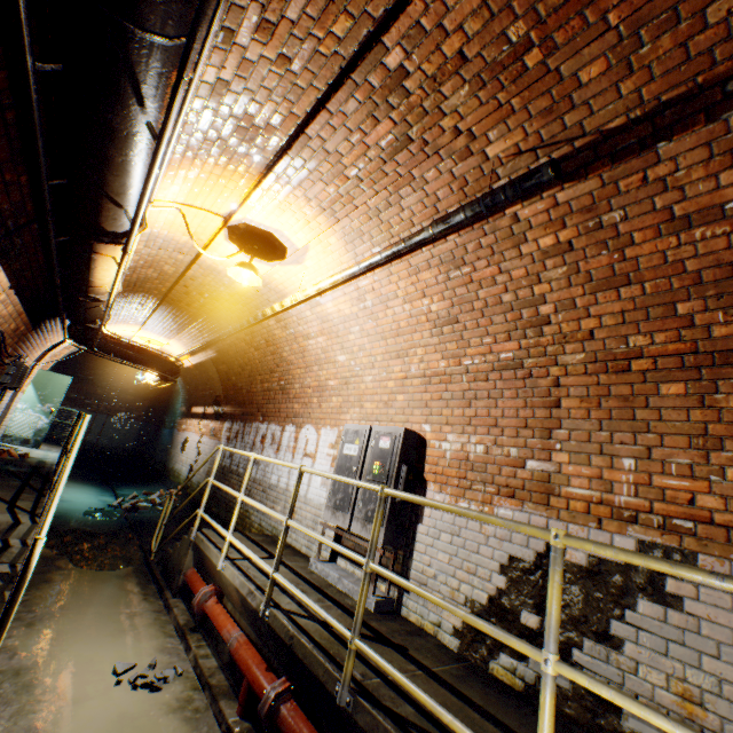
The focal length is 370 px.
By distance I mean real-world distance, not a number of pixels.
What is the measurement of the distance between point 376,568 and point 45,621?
422cm

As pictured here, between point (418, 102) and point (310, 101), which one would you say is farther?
point (310, 101)

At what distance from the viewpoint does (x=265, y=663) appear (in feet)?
10.6

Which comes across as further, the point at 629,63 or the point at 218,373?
the point at 218,373

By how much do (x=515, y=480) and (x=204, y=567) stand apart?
14.5 ft

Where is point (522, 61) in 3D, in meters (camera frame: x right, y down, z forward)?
(0.91, -1.78, 2.14)

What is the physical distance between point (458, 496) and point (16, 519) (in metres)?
4.84

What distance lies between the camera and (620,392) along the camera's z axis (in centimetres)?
287

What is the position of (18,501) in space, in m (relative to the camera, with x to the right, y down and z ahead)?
(-4.52, 1.75, 4.77)

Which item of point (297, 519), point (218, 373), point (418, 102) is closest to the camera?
point (418, 102)

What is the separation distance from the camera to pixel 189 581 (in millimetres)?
4898

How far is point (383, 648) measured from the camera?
2984 millimetres

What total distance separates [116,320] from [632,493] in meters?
11.1

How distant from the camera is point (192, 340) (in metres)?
10.2

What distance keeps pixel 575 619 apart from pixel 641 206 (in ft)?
9.76

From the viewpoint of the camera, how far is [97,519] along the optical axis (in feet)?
27.6

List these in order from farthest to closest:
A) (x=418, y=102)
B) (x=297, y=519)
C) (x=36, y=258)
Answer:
(x=297, y=519)
(x=36, y=258)
(x=418, y=102)

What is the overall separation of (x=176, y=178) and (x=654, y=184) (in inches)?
158

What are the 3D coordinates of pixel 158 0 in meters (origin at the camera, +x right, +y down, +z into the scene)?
(-0.69, -1.21, 1.21)

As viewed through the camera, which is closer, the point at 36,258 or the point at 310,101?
the point at 310,101

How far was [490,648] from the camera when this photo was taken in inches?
121

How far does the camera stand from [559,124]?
2.45m

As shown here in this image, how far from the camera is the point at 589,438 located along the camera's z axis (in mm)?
2988
